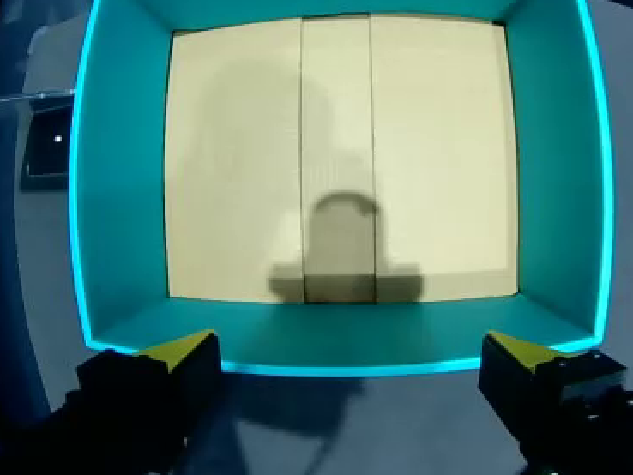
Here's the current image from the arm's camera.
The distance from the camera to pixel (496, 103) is 31 cm.
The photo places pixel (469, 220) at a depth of 32 cm.
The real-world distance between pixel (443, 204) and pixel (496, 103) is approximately 12 cm.
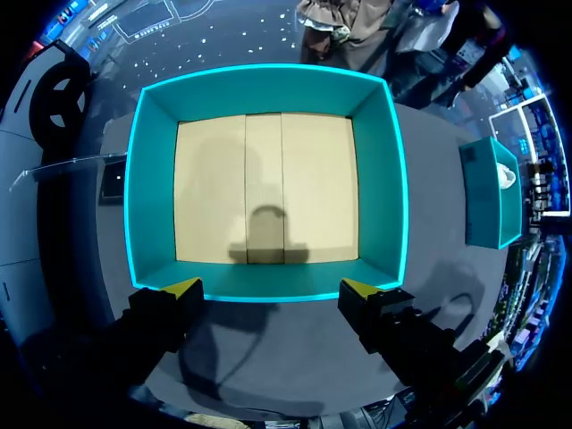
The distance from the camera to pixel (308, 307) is 34 cm.
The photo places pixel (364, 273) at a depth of 25 cm.
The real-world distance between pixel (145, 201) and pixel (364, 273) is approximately 35 cm.
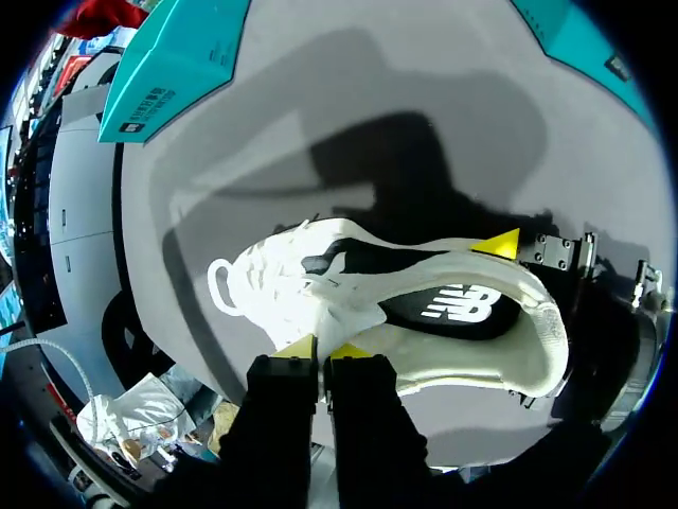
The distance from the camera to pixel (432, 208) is 18 cm.
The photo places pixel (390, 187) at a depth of 19 cm.
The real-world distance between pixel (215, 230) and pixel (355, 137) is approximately 22 cm.
